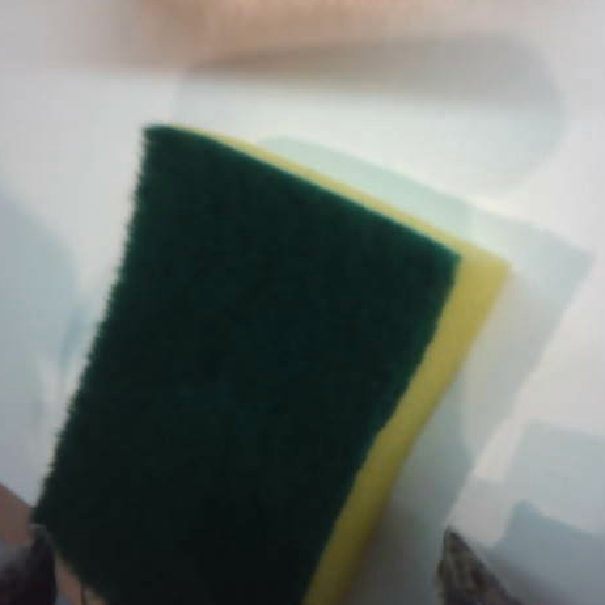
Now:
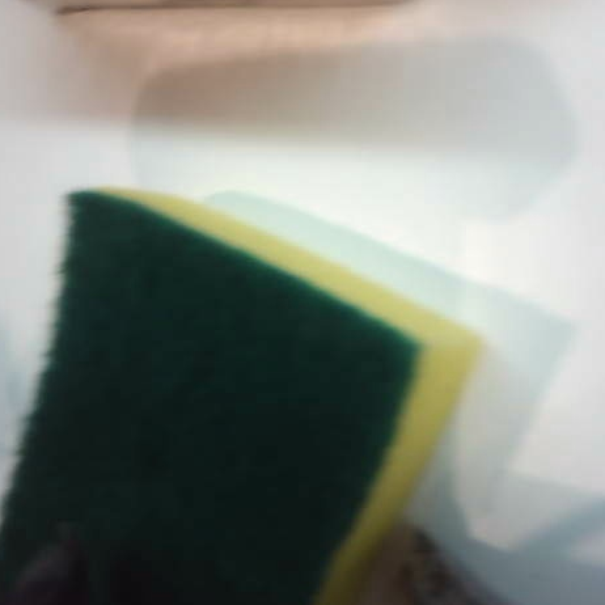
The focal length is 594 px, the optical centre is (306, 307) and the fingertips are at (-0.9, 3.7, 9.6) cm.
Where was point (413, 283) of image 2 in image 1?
[444, 217]
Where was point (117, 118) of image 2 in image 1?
[177, 70]
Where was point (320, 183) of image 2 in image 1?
[364, 129]
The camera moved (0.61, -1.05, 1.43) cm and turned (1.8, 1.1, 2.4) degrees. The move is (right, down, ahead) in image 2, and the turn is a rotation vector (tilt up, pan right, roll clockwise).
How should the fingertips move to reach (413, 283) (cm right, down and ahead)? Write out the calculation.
In image 1: (444, 217)
Lens distortion: small
With the camera's turn undone = (444, 217) rotated by (-1.8, -1.1, -2.4) degrees = (428, 231)
Disparity in y = 231 − 283 = -52 px
Pixels from centre = 231 − 307 = -76 px
Depth = (focal length × move down − pixels from centre × move ahead) ÷ disparity = (594 × (-1.05) − (-76) × 1.43) ÷ (-52) = (-623.7 − (-108.68)) ÷ (-52) = -515.02 ÷ (-52) = 9.9 cm
Right of the camera = (x − centre x) × depth ÷ focal length = (413 − 306) × 9.9 ÷ 594 = 1.8 cm
Down from the camera = (y − centre y) × depth ÷ focal length = (283 − 307) × 9.9 ÷ 594 = -0.4 cm
Offset = (right, down, depth) − fingertips = (1.8, -0.4, 9.9) − (-0.9, 3.7, 9.6) = (2.7, -4.1, 0.3) cm
Between the fingers? no
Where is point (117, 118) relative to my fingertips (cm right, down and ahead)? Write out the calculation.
In image 1: (177, 70)
Lens distortion: small
With the camera's turn undone = (177, 70) rotated by (-1.8, -1.1, -2.4) degrees = (157, 96)
Disparity in x = 157 − 117 = 40 px
Pixels from centre = 157 − 306 = -149 px
Depth = (focal length × move right − pixels from centre × move ahead) ÷ disparity = (594 × 0.61 − (-149) × 1.43) ÷ 40 = (362.34 − (-213.07)) ÷ 40 = 575.41 ÷ 40 = 14.4 cm
Right of the camera = (x − centre x) × depth ÷ focal length = (117 − 306) × 14.4 ÷ 594 = -4.6 cm
Down from the camera = (y − centre y) × depth ÷ focal length = (118 − 307) × 14.4 ÷ 594 = -4.6 cm
Offset = (right, down, depth) − fingertips = (-4.6, -4.6, 14.4) − (-0.9, 3.7, 9.6) = (-3.7, -8.3, 4.8) cm
Between the fingers? no
